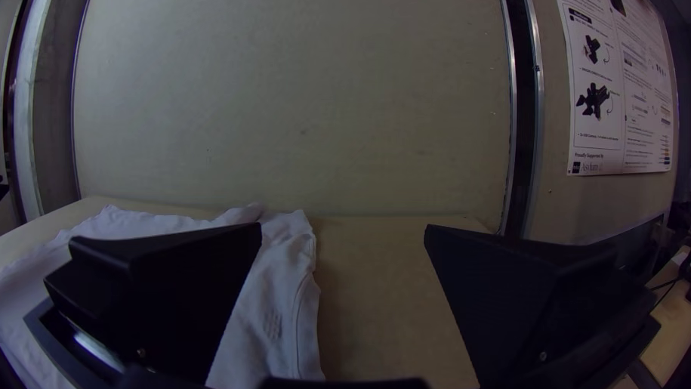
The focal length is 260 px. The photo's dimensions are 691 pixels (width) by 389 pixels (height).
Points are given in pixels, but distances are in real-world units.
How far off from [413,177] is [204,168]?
19.96 inches

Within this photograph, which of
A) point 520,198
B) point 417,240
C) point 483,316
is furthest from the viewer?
point 520,198

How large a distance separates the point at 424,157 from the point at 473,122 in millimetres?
145

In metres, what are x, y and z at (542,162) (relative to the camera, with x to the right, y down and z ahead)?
(0.511, -0.068, 0.528)

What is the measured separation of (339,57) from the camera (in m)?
0.502

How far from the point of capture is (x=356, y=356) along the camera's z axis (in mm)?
215

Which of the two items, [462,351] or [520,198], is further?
[520,198]

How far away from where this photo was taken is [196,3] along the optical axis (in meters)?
0.463

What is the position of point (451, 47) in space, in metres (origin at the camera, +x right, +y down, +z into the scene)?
(0.244, -0.326, 0.481)

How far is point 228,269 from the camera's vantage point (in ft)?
0.264

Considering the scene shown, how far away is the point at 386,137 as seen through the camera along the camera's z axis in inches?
21.42

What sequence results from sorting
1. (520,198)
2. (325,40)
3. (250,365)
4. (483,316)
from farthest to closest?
(520,198), (325,40), (250,365), (483,316)

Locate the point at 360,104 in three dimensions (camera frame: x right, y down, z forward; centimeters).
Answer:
(3.2, -19.0, 52.8)

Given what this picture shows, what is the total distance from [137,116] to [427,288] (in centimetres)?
82.3

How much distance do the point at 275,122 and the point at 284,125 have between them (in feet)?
0.074

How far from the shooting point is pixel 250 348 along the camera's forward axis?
0.213 m

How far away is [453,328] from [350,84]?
0.484m

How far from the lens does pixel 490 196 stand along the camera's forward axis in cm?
57.0

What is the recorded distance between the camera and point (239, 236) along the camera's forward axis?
88mm

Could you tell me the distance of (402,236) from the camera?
18.26 inches

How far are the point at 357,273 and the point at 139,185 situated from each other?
27.71 inches

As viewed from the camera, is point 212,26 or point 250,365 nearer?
point 250,365
